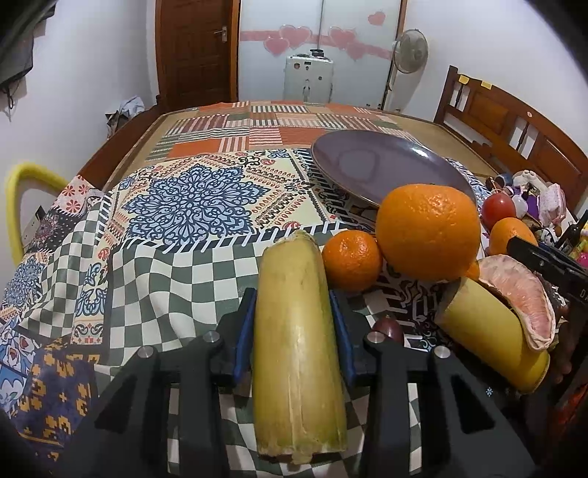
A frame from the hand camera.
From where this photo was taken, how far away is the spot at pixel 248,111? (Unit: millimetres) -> That's 945 millimetres.
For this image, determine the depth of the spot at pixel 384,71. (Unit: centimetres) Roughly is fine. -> 166 centimetres from the camera.
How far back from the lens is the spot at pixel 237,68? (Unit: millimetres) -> The depth is 1507 millimetres.
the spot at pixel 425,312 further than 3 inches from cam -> Yes.
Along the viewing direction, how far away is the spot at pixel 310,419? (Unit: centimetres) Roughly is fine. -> Roughly 6 centimetres from the viewpoint.
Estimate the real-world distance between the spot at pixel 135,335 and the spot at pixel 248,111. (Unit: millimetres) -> Looks like 1075 millimetres.
